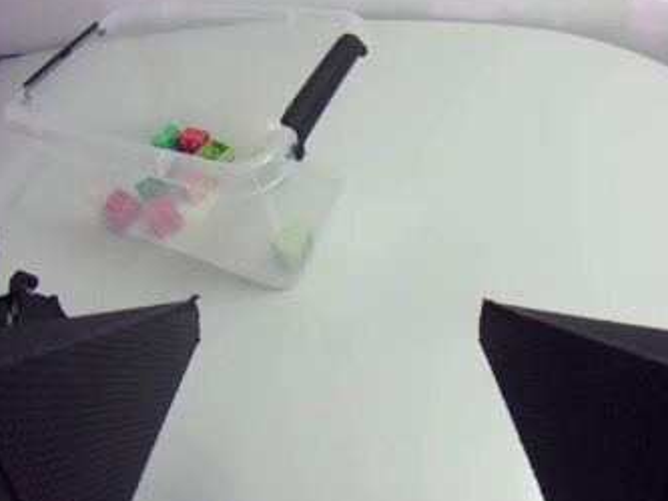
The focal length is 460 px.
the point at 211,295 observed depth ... 40.2 cm
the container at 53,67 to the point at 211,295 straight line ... 26.2 cm
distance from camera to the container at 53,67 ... 34.0 cm
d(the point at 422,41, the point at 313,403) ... 51.8 cm
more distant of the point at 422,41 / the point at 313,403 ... the point at 422,41
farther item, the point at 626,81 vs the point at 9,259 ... the point at 626,81
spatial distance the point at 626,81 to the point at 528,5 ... 20.1 cm
